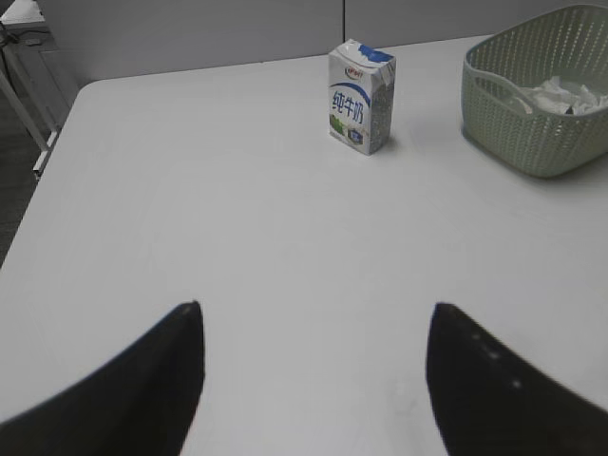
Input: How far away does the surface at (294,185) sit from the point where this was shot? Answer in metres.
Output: Looks like 0.489 m.
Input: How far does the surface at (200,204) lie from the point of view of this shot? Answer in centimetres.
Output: About 48.1 cm from the camera.
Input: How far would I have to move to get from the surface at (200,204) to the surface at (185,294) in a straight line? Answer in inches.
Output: Roughly 4.4 in in a straight line.
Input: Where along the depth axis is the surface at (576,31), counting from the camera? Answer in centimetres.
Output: That's 55.1 cm.
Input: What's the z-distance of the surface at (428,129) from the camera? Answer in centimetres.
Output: 54.0 cm or so.
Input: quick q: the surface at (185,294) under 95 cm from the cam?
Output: yes
